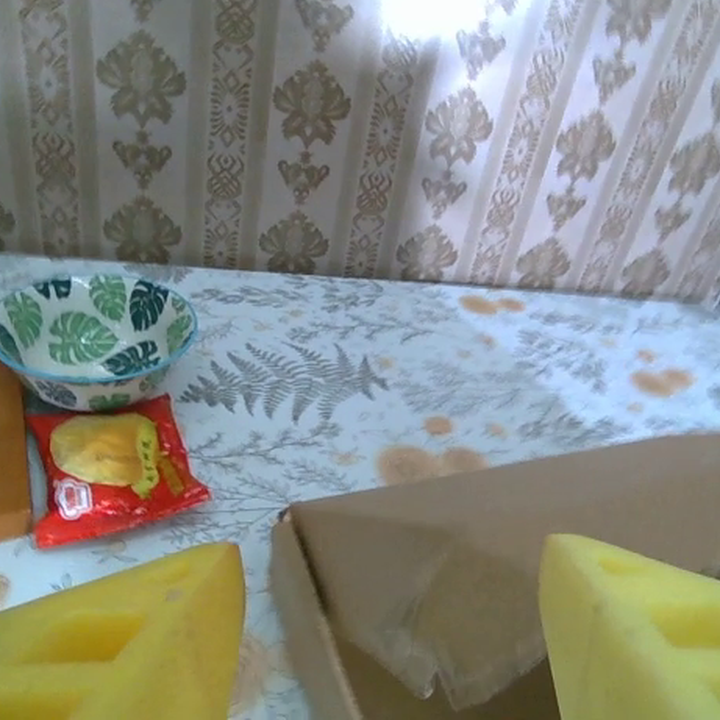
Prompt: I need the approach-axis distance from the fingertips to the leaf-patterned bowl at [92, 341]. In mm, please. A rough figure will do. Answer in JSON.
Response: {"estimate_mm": 314}

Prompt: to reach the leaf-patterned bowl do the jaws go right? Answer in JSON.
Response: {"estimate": false}

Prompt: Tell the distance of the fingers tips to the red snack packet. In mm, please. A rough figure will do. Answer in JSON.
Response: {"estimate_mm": 283}

